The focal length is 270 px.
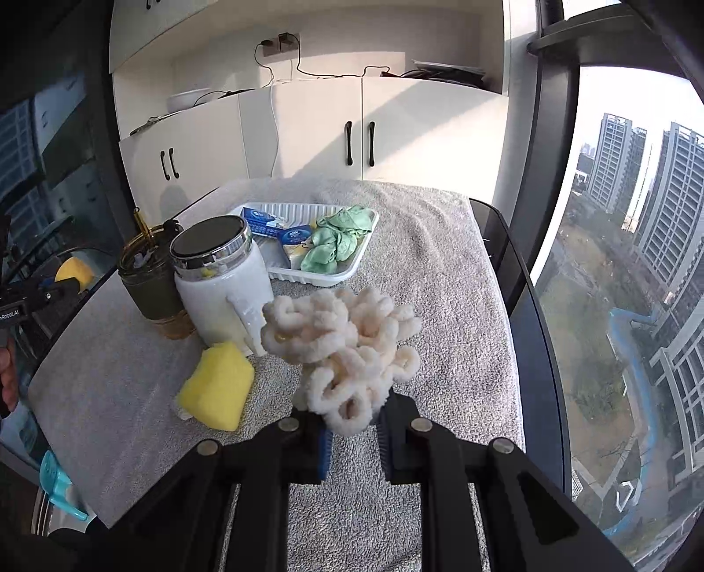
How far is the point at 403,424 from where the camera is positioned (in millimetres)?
81

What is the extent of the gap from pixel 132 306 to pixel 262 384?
274 mm

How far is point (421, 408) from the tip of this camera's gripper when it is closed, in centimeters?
11.5

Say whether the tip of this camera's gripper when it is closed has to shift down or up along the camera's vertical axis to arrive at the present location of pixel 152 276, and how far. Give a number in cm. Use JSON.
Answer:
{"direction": "up", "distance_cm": 6.4}

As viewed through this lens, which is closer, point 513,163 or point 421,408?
point 421,408

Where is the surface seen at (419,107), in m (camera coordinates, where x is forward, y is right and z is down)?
(0.536, 0.167, -0.504)

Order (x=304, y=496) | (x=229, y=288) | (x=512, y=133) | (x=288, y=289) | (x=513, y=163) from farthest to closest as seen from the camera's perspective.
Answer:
1. (x=513, y=163)
2. (x=512, y=133)
3. (x=288, y=289)
4. (x=229, y=288)
5. (x=304, y=496)

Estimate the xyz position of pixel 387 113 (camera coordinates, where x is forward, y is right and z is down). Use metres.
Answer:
(0.566, 0.089, -0.499)

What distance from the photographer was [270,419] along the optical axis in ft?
0.679

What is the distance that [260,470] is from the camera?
0.193 feet

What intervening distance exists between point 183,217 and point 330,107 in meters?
0.476

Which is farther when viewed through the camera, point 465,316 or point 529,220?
point 529,220

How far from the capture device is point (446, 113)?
0.527 meters

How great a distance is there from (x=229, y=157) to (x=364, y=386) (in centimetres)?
93.0

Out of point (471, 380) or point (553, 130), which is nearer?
point (471, 380)

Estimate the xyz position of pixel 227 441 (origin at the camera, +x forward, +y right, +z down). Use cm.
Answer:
(18.9, -10.6, 11.4)

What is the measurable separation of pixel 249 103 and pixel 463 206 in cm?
67.9

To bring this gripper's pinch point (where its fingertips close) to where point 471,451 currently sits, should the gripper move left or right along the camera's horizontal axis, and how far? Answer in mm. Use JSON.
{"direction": "right", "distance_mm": 35}

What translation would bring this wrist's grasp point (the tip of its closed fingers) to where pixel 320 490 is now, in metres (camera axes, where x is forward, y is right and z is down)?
(0.036, -0.025, 0.100)

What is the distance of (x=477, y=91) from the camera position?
0.459 metres

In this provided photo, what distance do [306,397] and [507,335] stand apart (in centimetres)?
26.9

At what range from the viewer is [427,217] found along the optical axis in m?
0.475

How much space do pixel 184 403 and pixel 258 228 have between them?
29.0 cm

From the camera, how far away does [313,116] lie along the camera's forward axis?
23.87 inches

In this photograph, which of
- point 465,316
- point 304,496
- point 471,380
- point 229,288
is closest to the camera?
point 304,496

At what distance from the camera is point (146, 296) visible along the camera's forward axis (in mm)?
212

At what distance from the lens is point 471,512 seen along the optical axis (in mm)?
44
